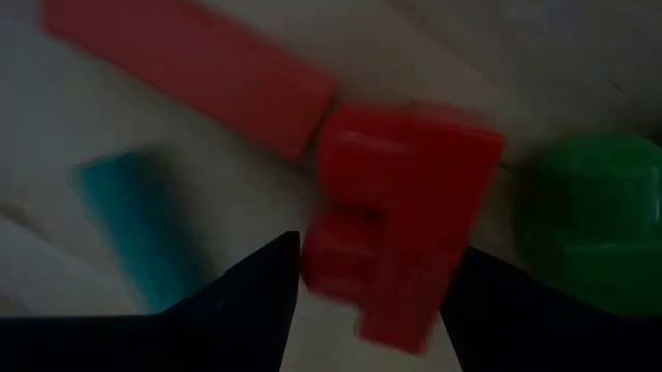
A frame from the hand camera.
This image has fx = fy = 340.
Which one is less deep in the scene, the red bar located at (196, 69) or the teal block located at (134, 227)?
The red bar, it seems.
What's the camera depth reading for the green block located at (597, 227)?
Approximately 8.0 centimeters.
What is the depth value of the chunky red block located at (416, 163)?
Maybe 7.1 centimeters.
What depth would a depth sensor at the camera report for the spot at pixel (614, 155)?
8.2 centimeters.
i need the depth for the spot at pixel (61, 278)
Around 14.4 centimeters.
